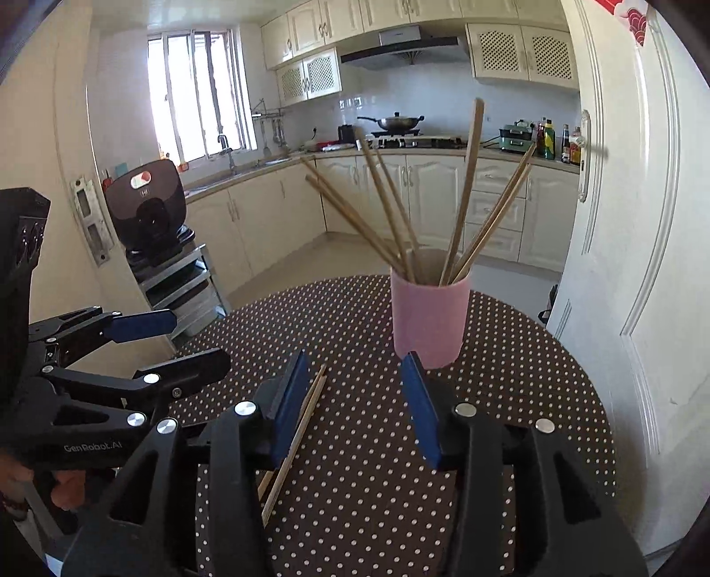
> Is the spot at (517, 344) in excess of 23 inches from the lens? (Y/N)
N
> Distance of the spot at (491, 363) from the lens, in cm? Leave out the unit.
26.8
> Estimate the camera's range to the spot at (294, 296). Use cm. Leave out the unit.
43.2
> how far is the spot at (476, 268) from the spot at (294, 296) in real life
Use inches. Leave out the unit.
59.8
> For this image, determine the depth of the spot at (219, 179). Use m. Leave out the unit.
1.913
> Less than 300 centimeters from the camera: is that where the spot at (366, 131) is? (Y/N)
Y
